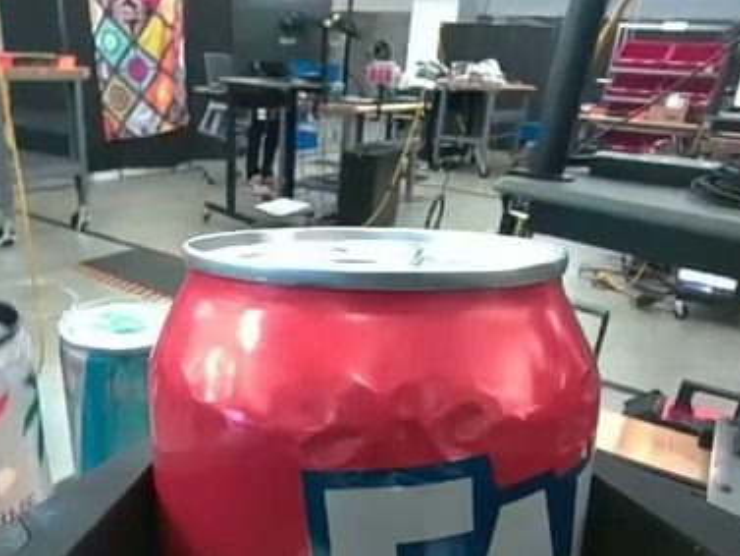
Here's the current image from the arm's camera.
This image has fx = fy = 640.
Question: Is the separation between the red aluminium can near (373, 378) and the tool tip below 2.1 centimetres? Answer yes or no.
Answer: No

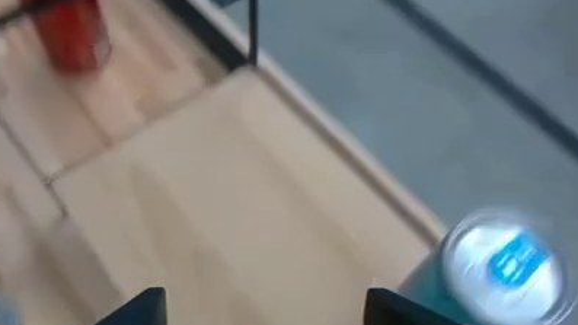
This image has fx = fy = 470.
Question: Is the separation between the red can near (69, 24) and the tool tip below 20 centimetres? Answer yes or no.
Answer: No

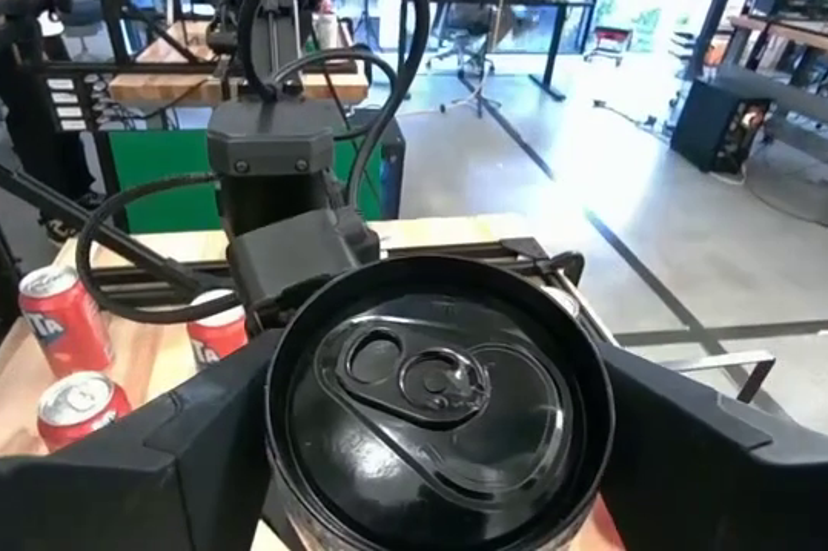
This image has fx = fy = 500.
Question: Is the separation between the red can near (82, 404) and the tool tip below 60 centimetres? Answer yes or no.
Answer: Yes

